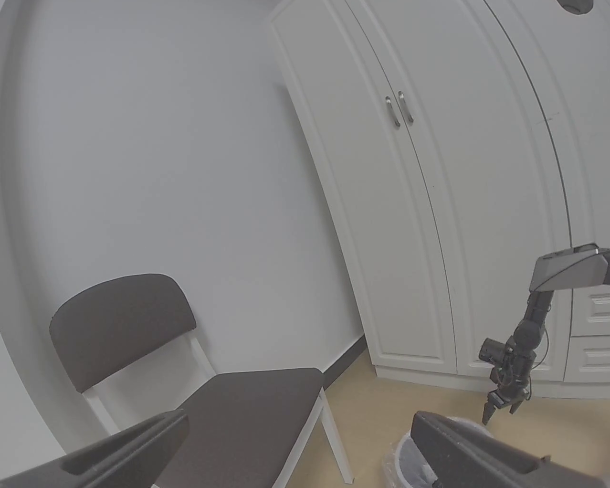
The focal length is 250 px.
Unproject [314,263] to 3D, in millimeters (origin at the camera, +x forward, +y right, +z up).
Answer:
(1210, 45, -96)

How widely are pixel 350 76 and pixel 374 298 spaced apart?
85.4 centimetres

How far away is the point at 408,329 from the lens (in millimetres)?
899

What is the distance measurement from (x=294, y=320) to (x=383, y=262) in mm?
457

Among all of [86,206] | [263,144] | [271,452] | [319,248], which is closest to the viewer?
[271,452]

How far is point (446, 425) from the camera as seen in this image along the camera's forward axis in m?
0.059

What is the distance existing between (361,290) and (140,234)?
2.800ft

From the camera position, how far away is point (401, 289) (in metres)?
0.892

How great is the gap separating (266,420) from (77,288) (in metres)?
0.625

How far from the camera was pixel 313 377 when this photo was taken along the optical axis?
19.86 inches

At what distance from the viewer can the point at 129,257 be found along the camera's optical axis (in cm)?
65.1

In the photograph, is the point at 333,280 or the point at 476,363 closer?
the point at 476,363

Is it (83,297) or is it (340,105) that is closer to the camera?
(83,297)

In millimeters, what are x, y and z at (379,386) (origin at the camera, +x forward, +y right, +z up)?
(998, 355, -651)

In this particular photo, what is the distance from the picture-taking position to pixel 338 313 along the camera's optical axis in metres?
1.273

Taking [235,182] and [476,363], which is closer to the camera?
[476,363]

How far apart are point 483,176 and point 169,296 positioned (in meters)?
0.967

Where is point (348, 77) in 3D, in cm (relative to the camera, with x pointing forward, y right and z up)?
(82.9, 15.5, 61.0)

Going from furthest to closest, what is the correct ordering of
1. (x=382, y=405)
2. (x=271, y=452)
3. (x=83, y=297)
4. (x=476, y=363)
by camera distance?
1. (x=382, y=405)
2. (x=476, y=363)
3. (x=83, y=297)
4. (x=271, y=452)

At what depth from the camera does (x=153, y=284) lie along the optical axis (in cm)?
60.5

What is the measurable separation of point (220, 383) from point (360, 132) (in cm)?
93.2

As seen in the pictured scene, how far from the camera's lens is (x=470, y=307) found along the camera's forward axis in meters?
0.718

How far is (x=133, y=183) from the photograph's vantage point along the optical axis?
701 millimetres
